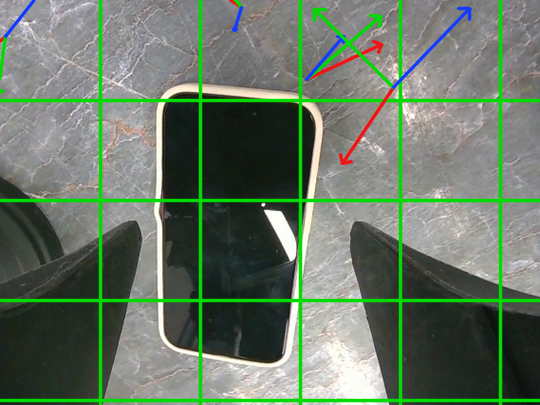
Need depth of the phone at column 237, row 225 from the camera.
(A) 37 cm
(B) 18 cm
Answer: B
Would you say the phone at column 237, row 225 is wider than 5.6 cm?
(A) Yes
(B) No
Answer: A
